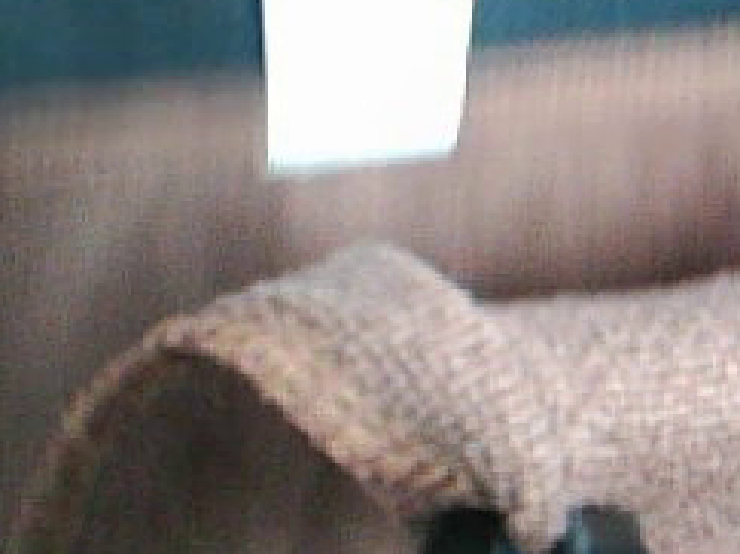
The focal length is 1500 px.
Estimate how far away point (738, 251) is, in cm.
22.4
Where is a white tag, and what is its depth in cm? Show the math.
Position in the image: (370, 16)
Endpoints: (261, 19), (468, 24)
Span in pixels = sqrt((468 - 261)**2 + (24 - 19)**2) = 207 px
True span ~ 3.0 cm
Distance from the camera = focal length * true span / span in pixels = 1500 * 3.0 / 207 = 21.7 cm
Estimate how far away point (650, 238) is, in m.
0.219
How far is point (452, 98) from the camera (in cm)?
21.1
